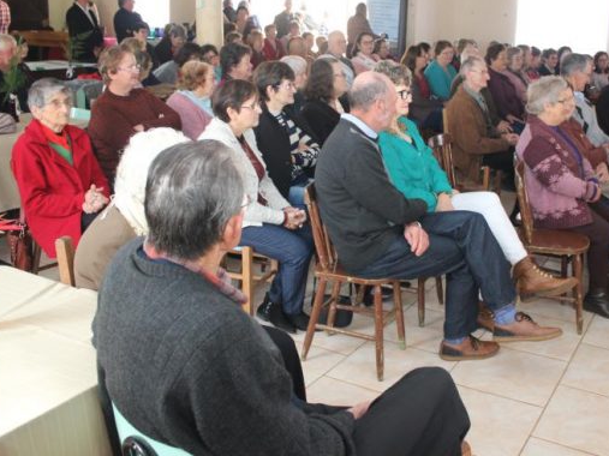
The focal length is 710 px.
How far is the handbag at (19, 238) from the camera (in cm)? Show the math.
Endpoints: (14, 211), (26, 271)
Actual size: about 28.0 cm
Size in the image = sqrt((26 - 14)^2 + (271 - 211)^2) = 61 px
Distance = focal length * actual size / size in the image = 710 * 28.0 / 61 = 325.9 cm
